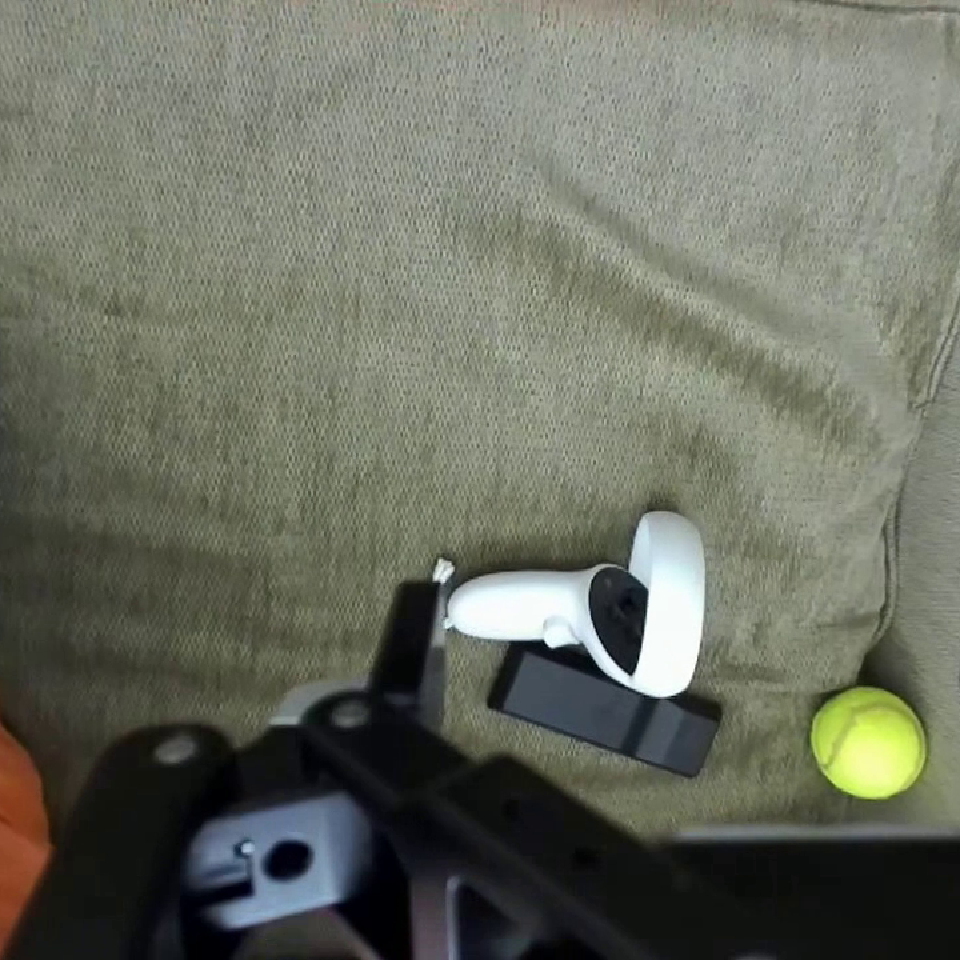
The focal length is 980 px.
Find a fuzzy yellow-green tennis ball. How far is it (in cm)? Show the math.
Position in the image: (868, 731)
Opposite edges: (831, 781), (906, 706)
Span in the image = √((906 - 831)² + (781 - 706)²) = 106 px
Real span ≈ 6.1 cm
Distance = focal length × real span / span in the image = 980 × 6.1 / 106 = 56.4 cm
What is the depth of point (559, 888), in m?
0.081
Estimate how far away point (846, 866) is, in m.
0.092
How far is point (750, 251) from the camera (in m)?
0.501
